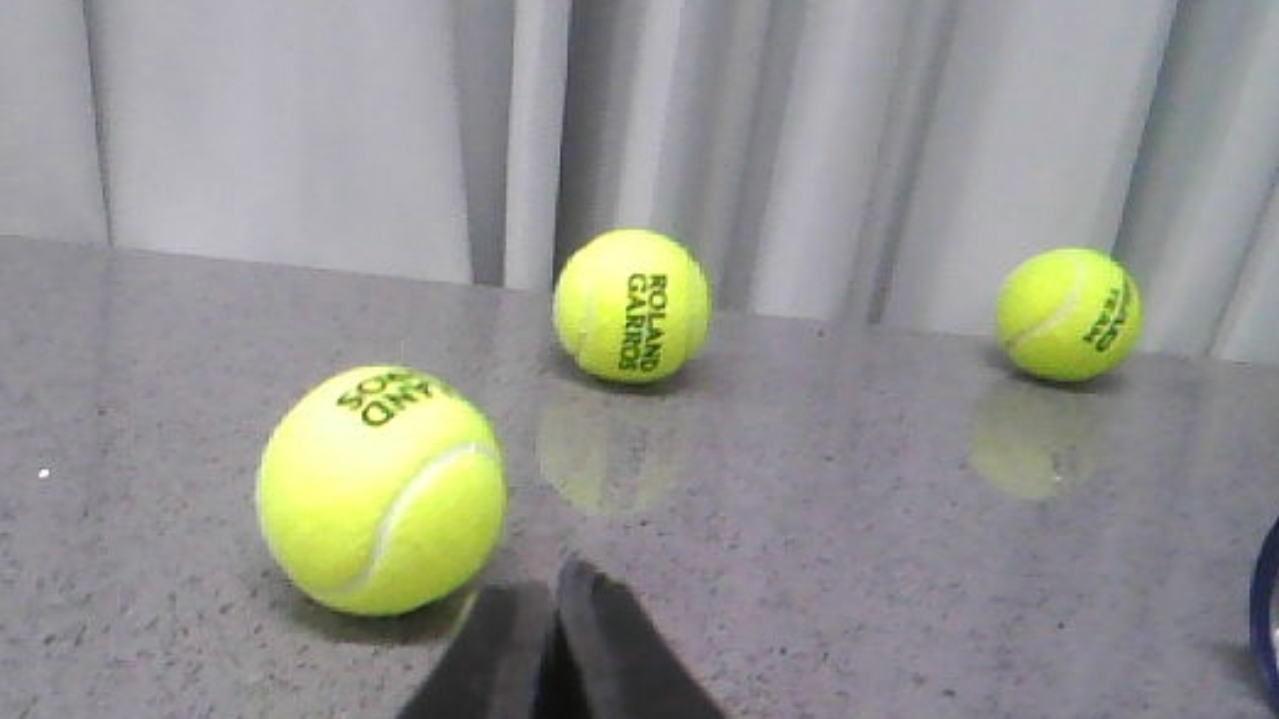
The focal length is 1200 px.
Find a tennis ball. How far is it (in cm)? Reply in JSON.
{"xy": [382, 473], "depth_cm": 30.6}
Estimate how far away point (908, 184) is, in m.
0.682
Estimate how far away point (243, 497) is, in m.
0.400
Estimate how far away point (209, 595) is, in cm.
34.2
